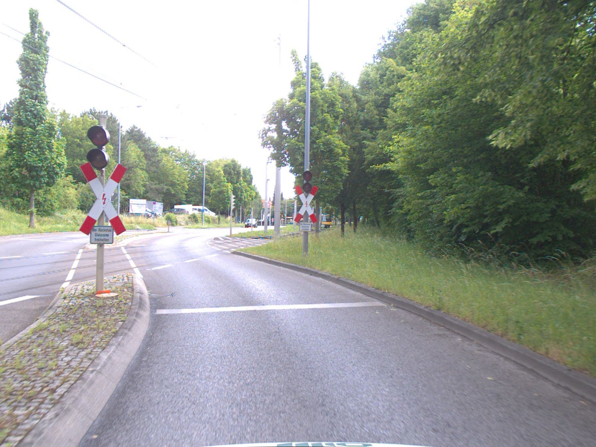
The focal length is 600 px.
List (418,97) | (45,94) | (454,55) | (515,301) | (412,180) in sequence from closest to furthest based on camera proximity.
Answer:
(454,55)
(515,301)
(418,97)
(412,180)
(45,94)

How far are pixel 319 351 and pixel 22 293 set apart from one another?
25.3 ft

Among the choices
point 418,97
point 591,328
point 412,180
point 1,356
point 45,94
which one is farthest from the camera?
point 45,94

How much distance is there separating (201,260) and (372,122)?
61.0 feet

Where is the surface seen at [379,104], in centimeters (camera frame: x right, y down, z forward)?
(521, -724, 3839)

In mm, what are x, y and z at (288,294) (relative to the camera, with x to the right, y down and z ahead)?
(-192, 1363, 12144)

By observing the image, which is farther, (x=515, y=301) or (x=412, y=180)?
(x=412, y=180)

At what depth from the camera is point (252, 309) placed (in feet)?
33.5

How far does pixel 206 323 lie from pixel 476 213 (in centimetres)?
1004

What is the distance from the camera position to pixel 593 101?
32.3ft

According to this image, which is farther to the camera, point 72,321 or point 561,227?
point 561,227

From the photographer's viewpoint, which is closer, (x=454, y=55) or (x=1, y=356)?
(x=1, y=356)

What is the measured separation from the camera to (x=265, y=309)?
33.0ft

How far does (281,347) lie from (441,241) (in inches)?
602

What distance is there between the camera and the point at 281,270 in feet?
58.5

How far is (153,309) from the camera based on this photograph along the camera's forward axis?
10320 millimetres

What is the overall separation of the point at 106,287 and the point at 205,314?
8.49ft

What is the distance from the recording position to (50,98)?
38.8 m

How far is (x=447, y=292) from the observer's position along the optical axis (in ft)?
36.1

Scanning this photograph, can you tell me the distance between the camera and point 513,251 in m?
17.5

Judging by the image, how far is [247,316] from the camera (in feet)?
31.1

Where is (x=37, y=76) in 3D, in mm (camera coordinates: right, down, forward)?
(-16412, -8839, 37717)

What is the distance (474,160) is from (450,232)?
3838 millimetres
